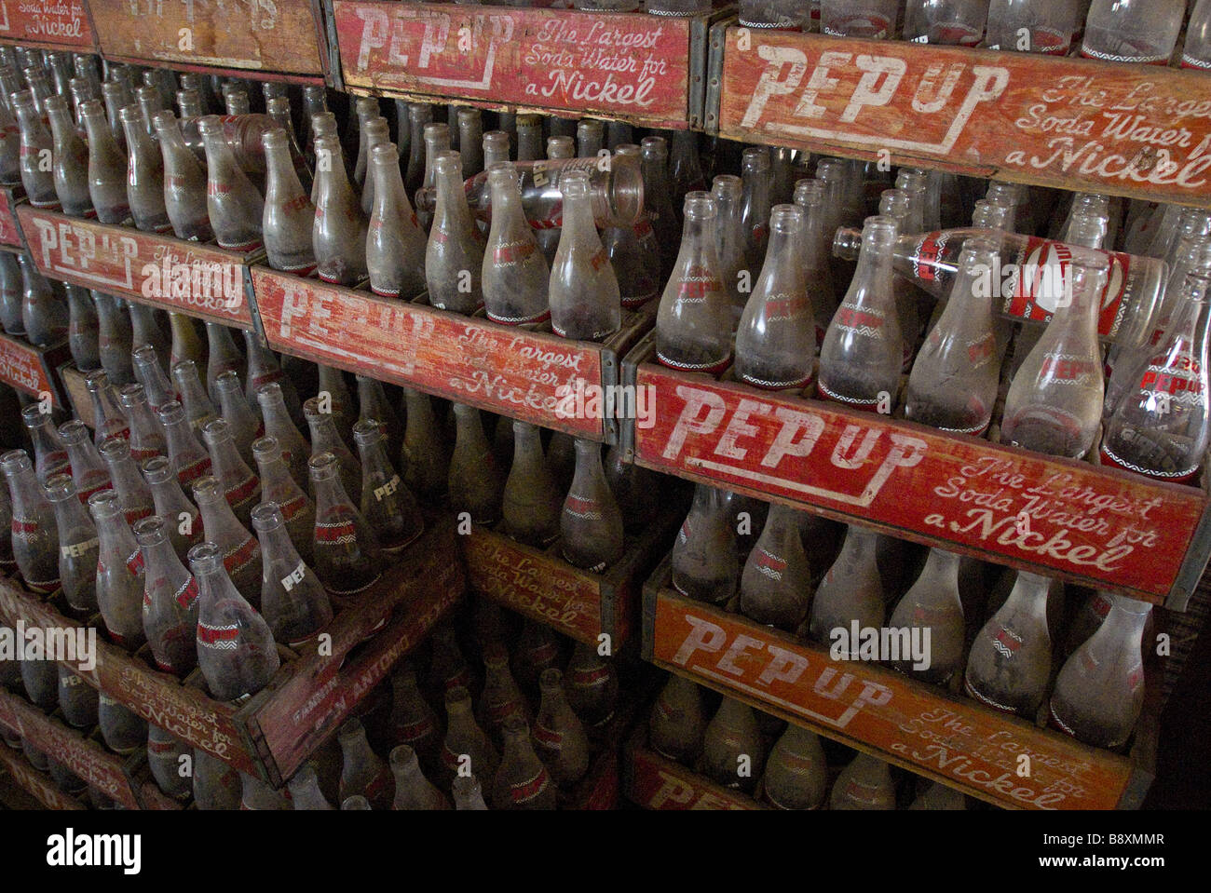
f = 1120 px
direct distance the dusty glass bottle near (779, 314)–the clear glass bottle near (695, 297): 0.08m.
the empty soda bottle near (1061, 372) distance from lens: 0.86m.
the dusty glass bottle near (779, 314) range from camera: 0.94m.
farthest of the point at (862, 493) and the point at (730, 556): The point at (730, 556).
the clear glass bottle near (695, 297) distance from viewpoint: 0.96m.
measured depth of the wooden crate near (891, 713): 1.01m.
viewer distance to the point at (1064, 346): 0.85m.
